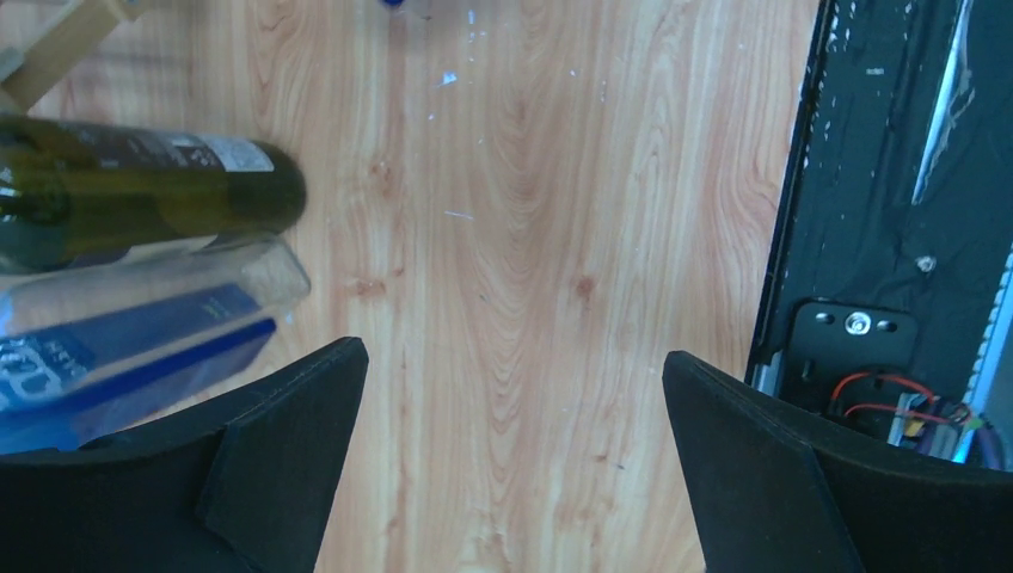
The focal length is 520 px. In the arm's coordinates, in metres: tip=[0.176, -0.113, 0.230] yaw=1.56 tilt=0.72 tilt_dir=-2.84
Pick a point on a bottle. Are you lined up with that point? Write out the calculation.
Bottle: at (114, 191)
Spot straight below the gripper: (600, 261)
Offset right in the image ≈ -0.221 m
Offset up in the image ≈ 0.044 m
Image right, in the arm's axes = (cos(yaw), sin(yaw)) = (cos(1.56), sin(1.56)) = (0.011, 1.000)
Image up, in the arm's axes = (-sin(yaw), cos(yaw)) = (-1.000, 0.011)
Move = offset right * image right + offset up * image up = -0.221 * (0.011, 1.000) + 0.044 * (-1.000, 0.011) = (-0.046, -0.221) m
Target = tip + move = (0.176, -0.113) + (-0.046, -0.221) = (0.130, -0.334) m
Length of the move = sqrt((-0.046)^2 + (-0.221)^2) = 0.226 m
Lined up (within 0.02 m)? 0.226 >= 0.02, so no
